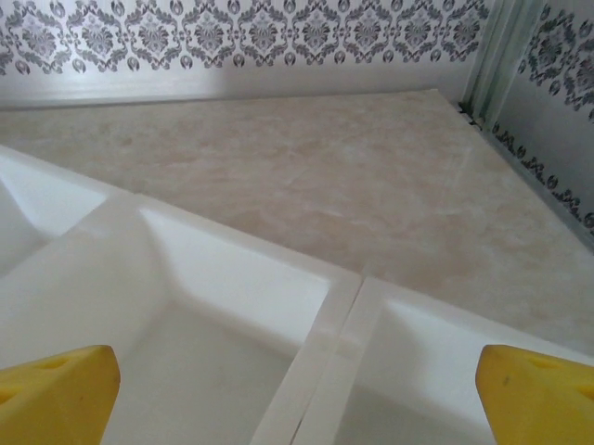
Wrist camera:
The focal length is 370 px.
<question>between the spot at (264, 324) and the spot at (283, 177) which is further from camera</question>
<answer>The spot at (283, 177).</answer>
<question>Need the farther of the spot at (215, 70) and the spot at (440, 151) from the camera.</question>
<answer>The spot at (215, 70).</answer>
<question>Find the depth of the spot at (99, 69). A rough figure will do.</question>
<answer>41 cm.</answer>
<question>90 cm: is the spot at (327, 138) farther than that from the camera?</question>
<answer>No.</answer>
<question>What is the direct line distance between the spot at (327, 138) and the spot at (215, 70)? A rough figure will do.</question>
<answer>16 cm.</answer>
